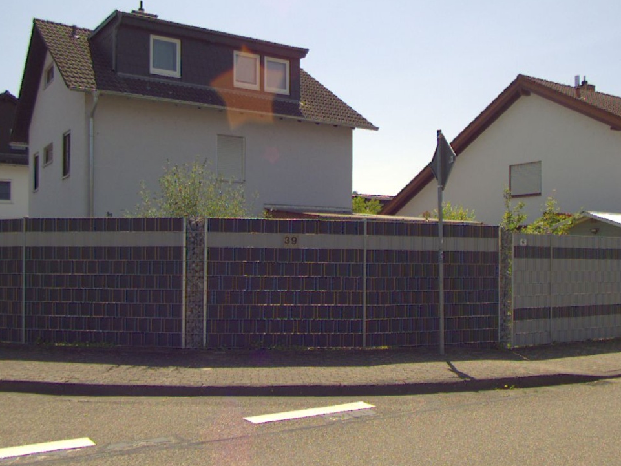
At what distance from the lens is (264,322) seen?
917cm

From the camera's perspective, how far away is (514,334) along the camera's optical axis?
1090 centimetres

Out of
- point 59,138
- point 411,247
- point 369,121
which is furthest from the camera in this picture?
point 369,121

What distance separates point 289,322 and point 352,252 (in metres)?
1.35

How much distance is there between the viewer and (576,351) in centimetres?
1032

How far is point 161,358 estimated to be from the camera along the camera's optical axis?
8256 mm

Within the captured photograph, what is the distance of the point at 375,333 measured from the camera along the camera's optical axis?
961 cm

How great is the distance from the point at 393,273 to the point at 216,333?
9.31 ft

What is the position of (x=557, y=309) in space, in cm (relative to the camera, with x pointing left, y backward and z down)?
(-429, -1145, 130)

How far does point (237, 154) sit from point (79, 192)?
196 inches

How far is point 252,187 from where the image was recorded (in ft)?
64.3

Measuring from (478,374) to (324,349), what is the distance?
2172mm

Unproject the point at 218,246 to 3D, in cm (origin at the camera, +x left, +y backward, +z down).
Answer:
(135, -915, 19)

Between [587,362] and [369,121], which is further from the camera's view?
[369,121]

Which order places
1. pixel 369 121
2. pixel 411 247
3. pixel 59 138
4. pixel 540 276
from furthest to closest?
1. pixel 369 121
2. pixel 59 138
3. pixel 540 276
4. pixel 411 247

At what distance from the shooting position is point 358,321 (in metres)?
9.52

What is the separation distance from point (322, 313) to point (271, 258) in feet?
3.60

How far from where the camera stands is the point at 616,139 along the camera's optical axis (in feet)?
75.2

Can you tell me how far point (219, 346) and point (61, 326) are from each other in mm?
2383

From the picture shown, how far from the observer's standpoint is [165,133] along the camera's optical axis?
708 inches

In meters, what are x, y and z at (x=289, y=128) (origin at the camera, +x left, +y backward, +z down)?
(0.71, -20.44, -3.21)

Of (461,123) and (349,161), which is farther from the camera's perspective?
(461,123)

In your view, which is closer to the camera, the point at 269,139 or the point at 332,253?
the point at 332,253
